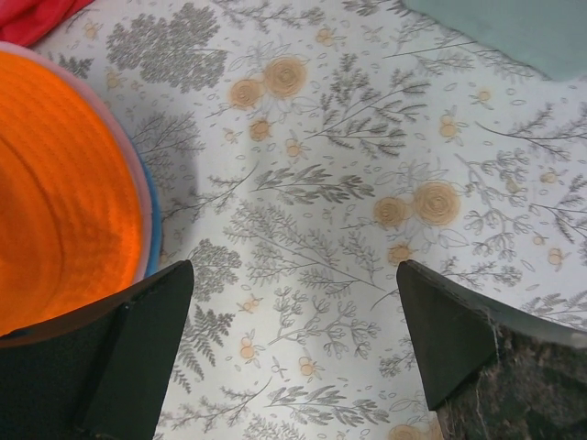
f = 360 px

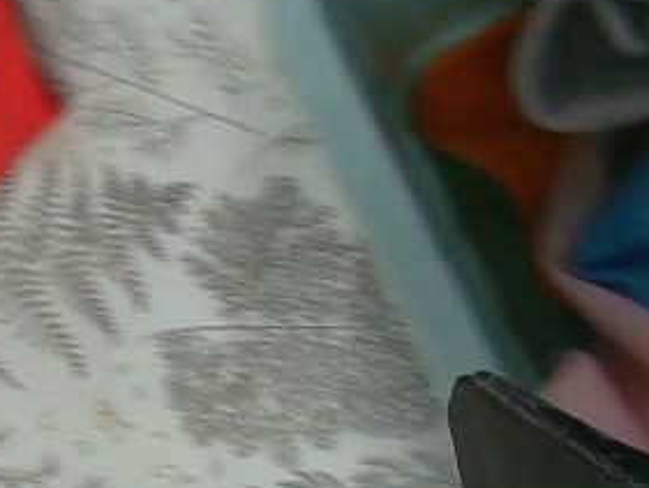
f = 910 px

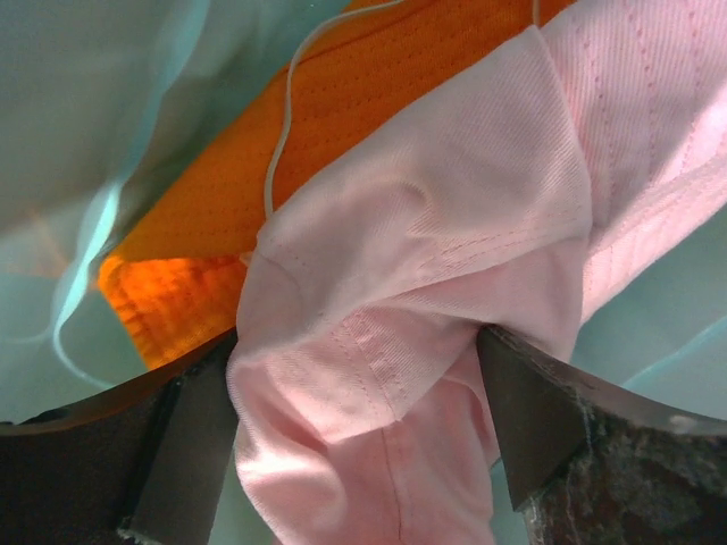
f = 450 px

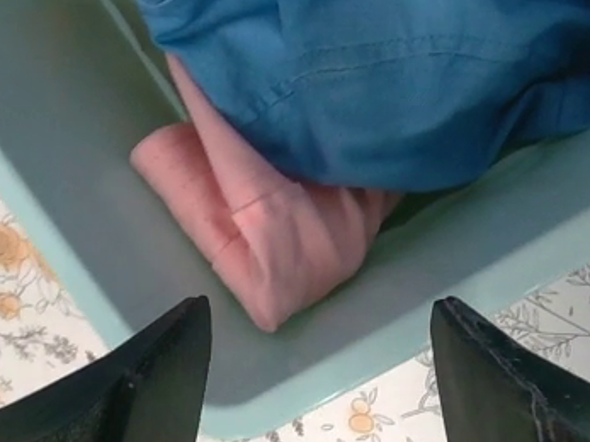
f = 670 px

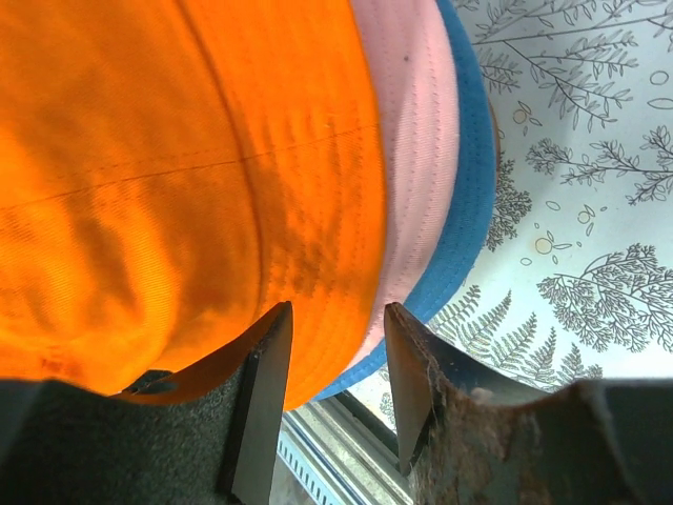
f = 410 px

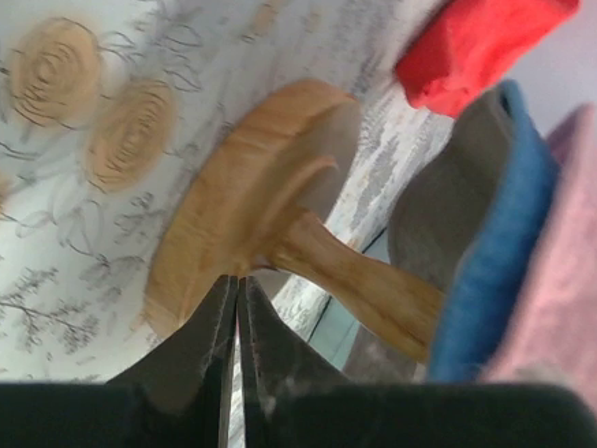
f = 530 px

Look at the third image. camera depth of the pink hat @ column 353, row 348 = 0.121 m.
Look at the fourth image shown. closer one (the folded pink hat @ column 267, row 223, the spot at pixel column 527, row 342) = The folded pink hat @ column 267, row 223.
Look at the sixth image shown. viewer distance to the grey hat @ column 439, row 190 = 0.259 m.
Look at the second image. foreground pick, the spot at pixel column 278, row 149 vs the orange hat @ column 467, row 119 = The orange hat @ column 467, row 119.
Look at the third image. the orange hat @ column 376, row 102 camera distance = 0.128 m.
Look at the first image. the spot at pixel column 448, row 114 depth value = 0.317 m.
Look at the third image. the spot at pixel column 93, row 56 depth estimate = 0.142 m.
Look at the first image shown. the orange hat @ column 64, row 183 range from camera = 0.205 m.
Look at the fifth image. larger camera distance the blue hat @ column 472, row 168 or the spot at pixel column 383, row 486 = The spot at pixel column 383, row 486.
